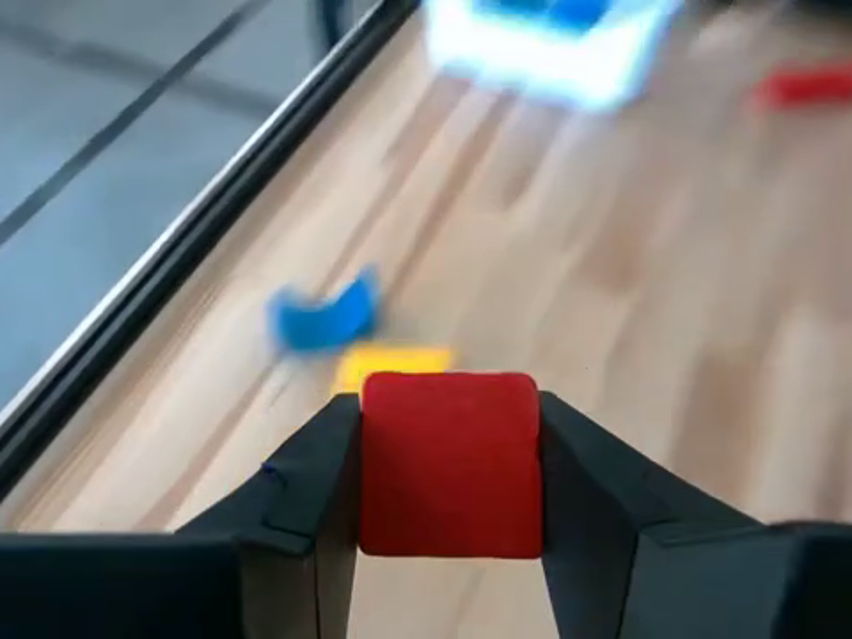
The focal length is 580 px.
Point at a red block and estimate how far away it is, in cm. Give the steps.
Pixel: (451, 423)
Edge pixels: (451, 373), (451, 556)
Span in pixels = 556 - 373 = 183 px
True span ~ 2.8 cm
Distance = focal length * true span / span in pixels = 580 * 2.8 / 183 = 8.9 cm
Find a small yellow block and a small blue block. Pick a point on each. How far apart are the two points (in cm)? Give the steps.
Small yellow block: pixel (370, 357), depth ~ 34.2 cm
Small blue block: pixel (313, 325), depth ~ 35.7 cm
Gap in the image plane ~ 4.0 cm
Depth gap = 35.7 - 34.2 = 1.5 cm
Total distance = sqrt(gap in the image plane**2 + depth gap**2) = sqrt(4.0**2 + 1.5**2) = 4.3 cm
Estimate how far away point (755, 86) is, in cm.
47.1
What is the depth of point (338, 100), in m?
0.500
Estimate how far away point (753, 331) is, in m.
0.347
